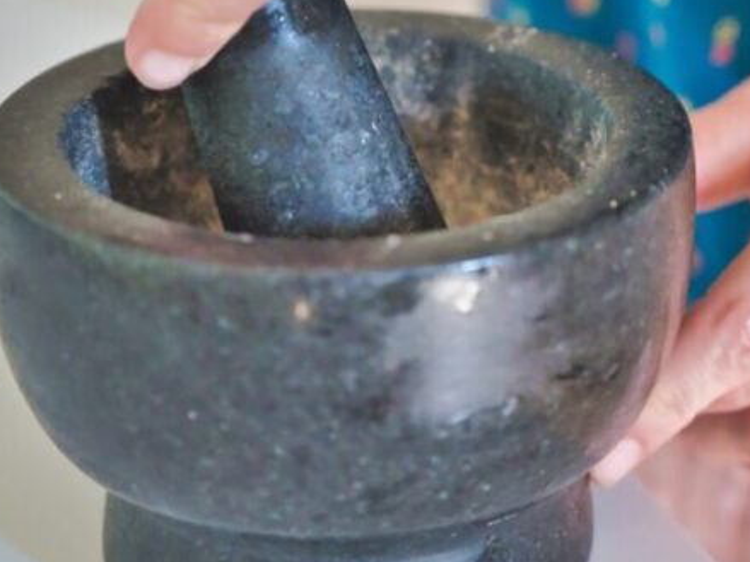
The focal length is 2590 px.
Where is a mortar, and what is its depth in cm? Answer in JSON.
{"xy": [344, 340], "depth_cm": 44.2}
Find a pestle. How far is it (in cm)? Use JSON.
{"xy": [286, 94], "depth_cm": 49.5}
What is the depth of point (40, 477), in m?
0.550
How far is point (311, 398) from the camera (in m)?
0.446
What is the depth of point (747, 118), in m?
0.621
